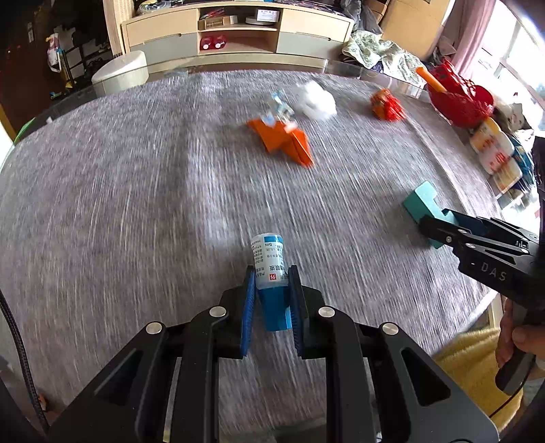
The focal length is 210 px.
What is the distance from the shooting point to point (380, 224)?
0.162m

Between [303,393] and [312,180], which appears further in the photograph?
[312,180]

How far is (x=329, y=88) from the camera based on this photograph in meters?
0.264

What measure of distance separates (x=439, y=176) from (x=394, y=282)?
18.2cm

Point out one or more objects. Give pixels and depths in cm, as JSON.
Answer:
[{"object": "blue-white wrapper", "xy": [280, 108], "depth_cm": 16.0}, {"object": "small blue bottle", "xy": [271, 272], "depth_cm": 11.1}, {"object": "orange folded paper", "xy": [284, 141], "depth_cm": 16.6}, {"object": "teal block", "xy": [420, 201], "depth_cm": 15.6}, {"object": "white crumpled bag", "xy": [316, 100], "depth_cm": 18.3}]

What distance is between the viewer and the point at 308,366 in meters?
0.105

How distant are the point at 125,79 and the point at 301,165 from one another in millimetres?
398

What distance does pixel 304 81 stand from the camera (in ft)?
0.861

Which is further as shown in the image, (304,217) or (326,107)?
(326,107)

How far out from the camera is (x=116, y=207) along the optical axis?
136mm

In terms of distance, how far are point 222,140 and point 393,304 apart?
7.87 inches

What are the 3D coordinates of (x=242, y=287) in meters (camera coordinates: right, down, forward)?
(-0.014, 0.031, 0.093)

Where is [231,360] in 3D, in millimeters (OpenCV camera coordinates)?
(-25, 82, 101)

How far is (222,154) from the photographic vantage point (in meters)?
0.173

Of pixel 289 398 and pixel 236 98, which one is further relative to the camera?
pixel 236 98

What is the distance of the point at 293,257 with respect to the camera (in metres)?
0.139

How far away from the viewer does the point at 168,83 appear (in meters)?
0.229

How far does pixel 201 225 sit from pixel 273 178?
68 mm
